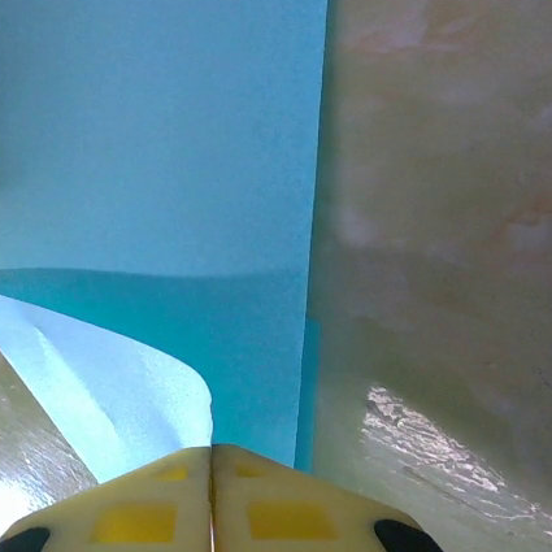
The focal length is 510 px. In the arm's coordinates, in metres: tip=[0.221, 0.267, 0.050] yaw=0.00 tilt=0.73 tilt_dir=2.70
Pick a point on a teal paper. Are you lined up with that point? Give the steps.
Teal paper: at (139, 96)
Going straight down, the gripper lands at: (306, 406)
Offset right in the image ≈ -0.047 m
Offset up in the image ≈ 0.077 m
Image right, in the arm's axes = (cos(yaw), sin(yaw)) = (cos(0.00), sin(0.00)) = (1.000, 0.000)
Image up, in the arm's axes = (-sin(yaw), cos(yaw)) = (0.000, 1.000)
Move = offset right * image right + offset up * image up = -0.047 * (1.000, 0.000) + 0.077 * (0.000, 1.000) = (-0.047, 0.077) m
New position = tip + move = (0.221, 0.267) + (-0.047, 0.077) = (0.174, 0.344) m
Distance to move = sqrt((-0.047)^2 + 0.077^2) = 0.090 m
Lined up (within 0.02 m)? 0.090 >= 0.02, so no
